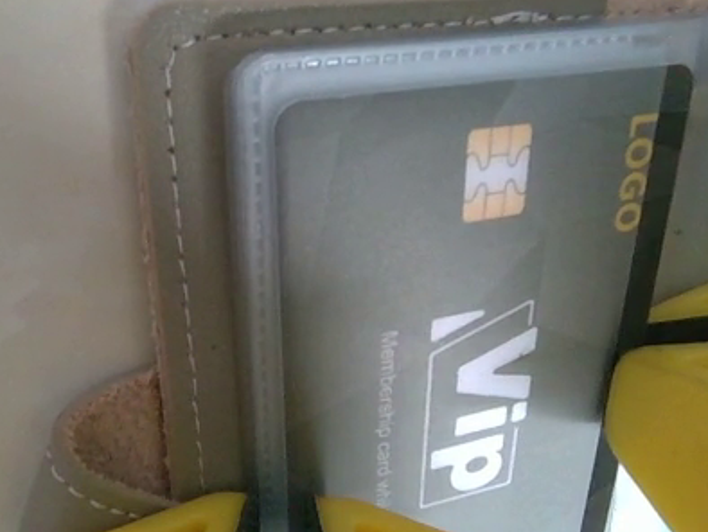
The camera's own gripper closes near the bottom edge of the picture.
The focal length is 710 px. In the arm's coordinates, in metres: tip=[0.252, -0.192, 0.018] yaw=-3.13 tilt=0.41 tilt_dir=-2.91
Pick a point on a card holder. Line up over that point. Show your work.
Card holder: pixel (194, 191)
Spot straight below the gripper: (281, 528)
Gap right in the image: about -0.009 m
Gap up in the image: about 0.046 m
Image right, in the arm's axes = (cos(yaw), sin(yaw)) = (cos(-3.13), sin(-3.13)) = (-1.000, -0.012)
Image up, in the arm's axes = (-sin(yaw), cos(yaw)) = (0.012, -1.000)
Move = gap right * image right + gap up * image up = -0.009 * (-1.000, -0.012) + 0.046 * (0.012, -1.000) = (0.010, -0.046) m
Goal = tip + move = (0.252, -0.192) + (0.010, -0.046) = (0.262, -0.238) m
Length of the move = sqrt(0.010^2 + (-0.046)^2) = 0.047 m
Lined up already (within 0.02 m)? 0.047 >= 0.02, so no
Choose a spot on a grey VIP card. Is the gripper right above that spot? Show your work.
Grey VIP card: pixel (432, 301)
Spot straight below the gripper: (281, 528)
Gap right in the image: about 0.018 m
Gap up in the image: about 0.031 m
Image right, in the arm's axes = (cos(yaw), sin(yaw)) = (cos(-3.13), sin(-3.13)) = (-1.000, -0.012)
Image up, in the arm's axes = (-sin(yaw), cos(yaw)) = (0.012, -1.000)
Move = gap right * image right + gap up * image up = 0.018 * (-1.000, -0.012) + 0.031 * (0.012, -1.000) = (-0.018, -0.031) m
Goal = tip + move = (0.252, -0.192) + (-0.018, -0.031) = (0.234, -0.223) m
Length of the move = sqrt((-0.018)^2 + (-0.031)^2) = 0.036 m
Lined up (within 0.02 m)? 0.036 >= 0.02, so no
